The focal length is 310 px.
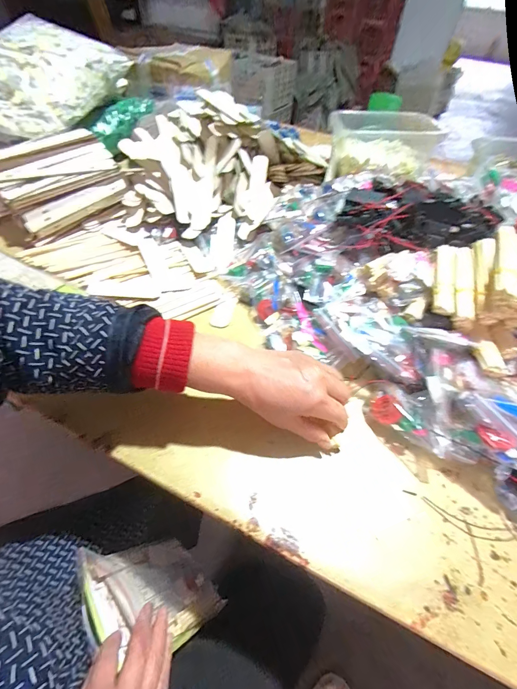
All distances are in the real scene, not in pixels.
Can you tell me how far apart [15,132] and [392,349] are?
787 millimetres

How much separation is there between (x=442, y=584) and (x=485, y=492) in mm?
108

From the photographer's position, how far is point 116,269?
506 millimetres

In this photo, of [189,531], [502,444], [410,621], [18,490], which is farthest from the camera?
[18,490]

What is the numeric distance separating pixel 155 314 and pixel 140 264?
25.2cm

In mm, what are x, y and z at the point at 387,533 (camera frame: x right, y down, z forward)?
(126, 184, 300)

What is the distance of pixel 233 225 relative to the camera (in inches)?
22.51

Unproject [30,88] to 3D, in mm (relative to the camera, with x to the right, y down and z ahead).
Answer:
(-463, -519, 622)

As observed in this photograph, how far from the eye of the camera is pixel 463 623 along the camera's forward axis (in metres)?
0.255

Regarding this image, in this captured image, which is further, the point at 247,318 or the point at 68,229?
the point at 68,229

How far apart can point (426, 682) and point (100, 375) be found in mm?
1068

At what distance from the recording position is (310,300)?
0.451 meters

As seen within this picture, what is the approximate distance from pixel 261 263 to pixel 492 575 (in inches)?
18.24

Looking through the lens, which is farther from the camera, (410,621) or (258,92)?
(258,92)

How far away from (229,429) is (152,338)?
0.142 metres

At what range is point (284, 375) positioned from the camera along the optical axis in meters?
0.302

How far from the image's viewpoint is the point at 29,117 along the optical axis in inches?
23.55

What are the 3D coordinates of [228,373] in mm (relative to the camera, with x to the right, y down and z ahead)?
(-28, 28, 294)

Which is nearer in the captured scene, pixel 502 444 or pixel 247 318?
pixel 502 444

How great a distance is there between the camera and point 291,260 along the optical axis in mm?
493

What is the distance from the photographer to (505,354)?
338mm

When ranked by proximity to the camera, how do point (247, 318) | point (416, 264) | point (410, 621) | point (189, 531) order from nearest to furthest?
1. point (410, 621)
2. point (416, 264)
3. point (247, 318)
4. point (189, 531)

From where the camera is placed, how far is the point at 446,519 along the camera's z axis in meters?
0.306
